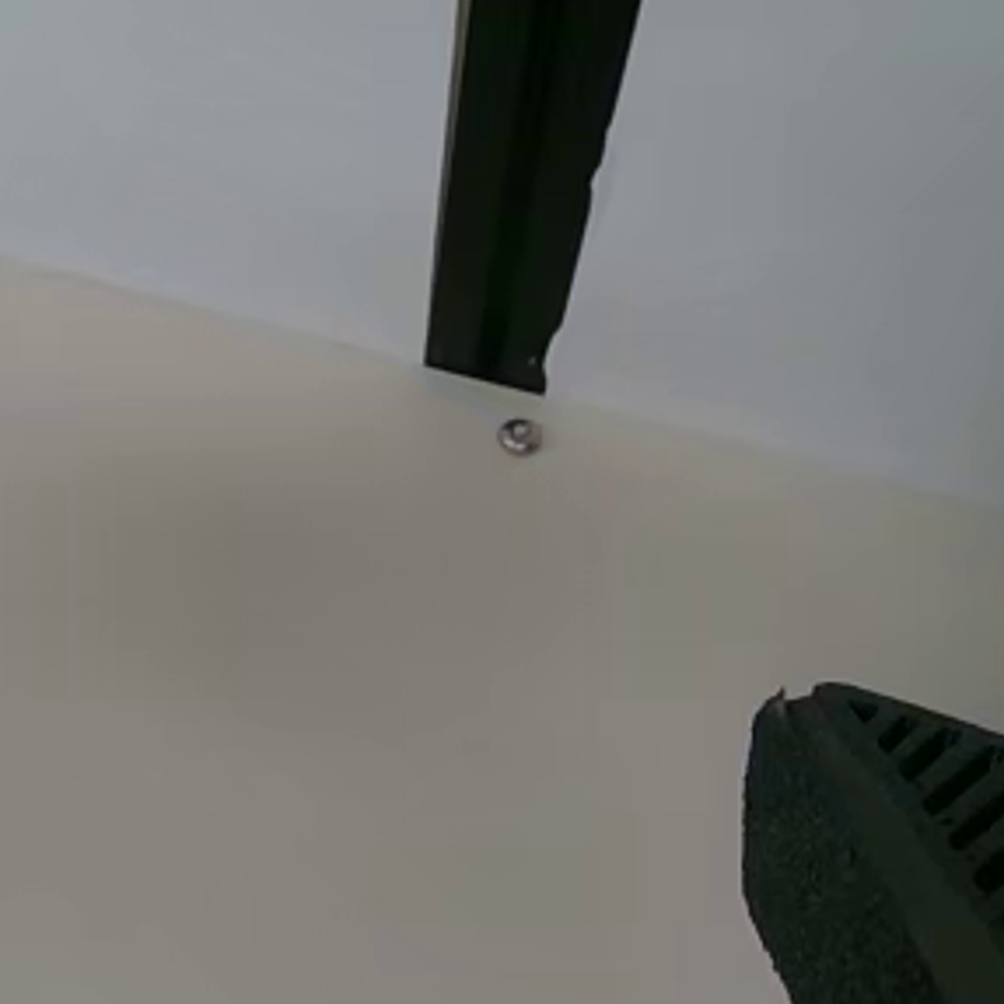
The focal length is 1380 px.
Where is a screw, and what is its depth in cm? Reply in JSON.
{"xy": [522, 435], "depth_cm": 43.3}
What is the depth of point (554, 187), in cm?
36.8
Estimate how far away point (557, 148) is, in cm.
35.7
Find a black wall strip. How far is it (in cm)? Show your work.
Location: (557, 82)
Edge pixels: (454, 61), (617, 101)
Apparent size = sqrt((617 - 454)^2 + (101 - 61)^2) = 168 px
Actual size ≈ 4.2 cm
Depth = focal length * actual size / apparent size = 1380 * 4.2 / 168 = 34.5 cm
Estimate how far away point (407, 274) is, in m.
0.414
